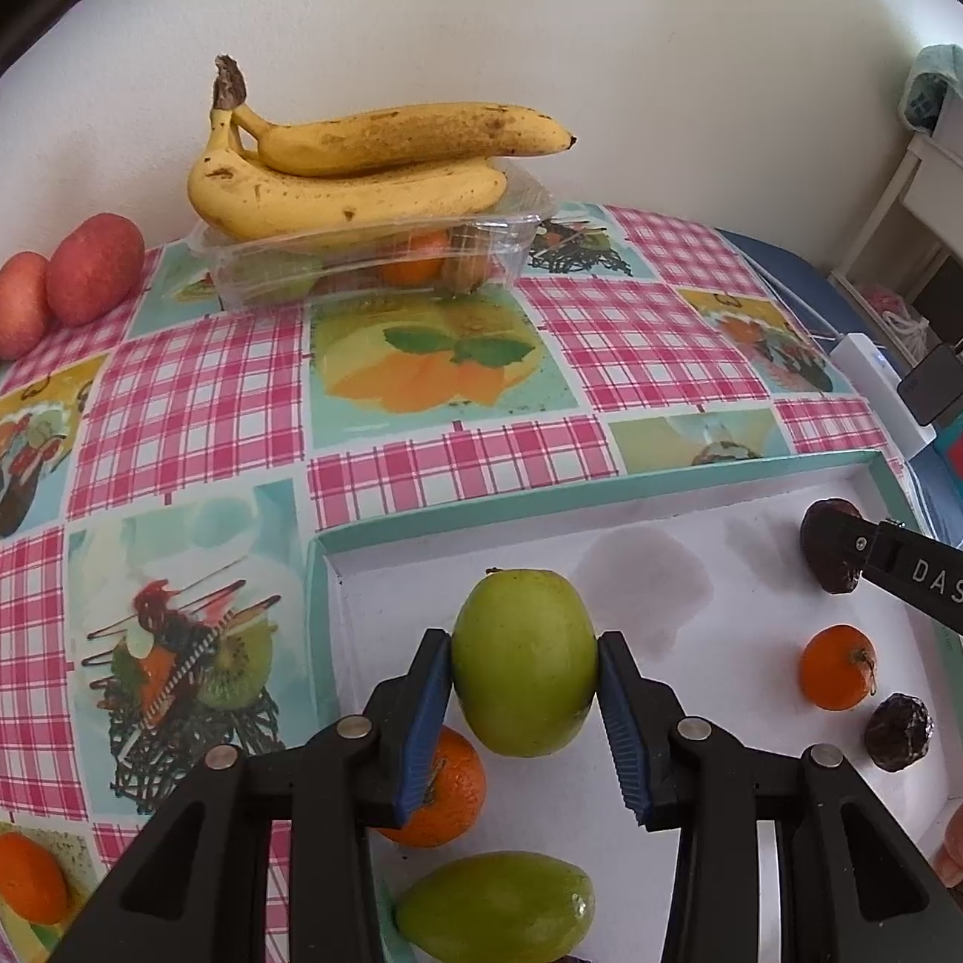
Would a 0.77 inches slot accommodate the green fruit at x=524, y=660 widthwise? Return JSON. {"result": false}
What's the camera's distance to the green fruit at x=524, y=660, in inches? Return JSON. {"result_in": 3.9}
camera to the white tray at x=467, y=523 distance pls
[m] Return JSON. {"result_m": 0.143}
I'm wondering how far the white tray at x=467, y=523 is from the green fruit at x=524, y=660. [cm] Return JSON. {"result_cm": 5.7}
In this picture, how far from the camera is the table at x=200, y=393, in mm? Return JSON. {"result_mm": 163}
